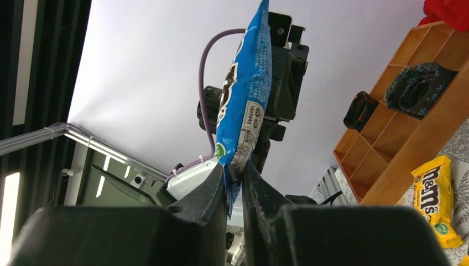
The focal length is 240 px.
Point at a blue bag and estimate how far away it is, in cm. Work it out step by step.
Pixel: (248, 80)
Opposite edges: (220, 101), (264, 113)
Size in the image = sqrt((264 - 220)**2 + (113 - 101)**2) = 46 px
Real size ~ 2.6 cm
Distance = focal length * real size / size in the image = 240 * 2.6 / 46 = 13.6 cm
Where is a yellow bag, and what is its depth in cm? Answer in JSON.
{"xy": [433, 199], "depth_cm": 31.2}
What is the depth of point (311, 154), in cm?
76.7
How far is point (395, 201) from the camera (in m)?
0.409
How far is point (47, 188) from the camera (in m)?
2.684
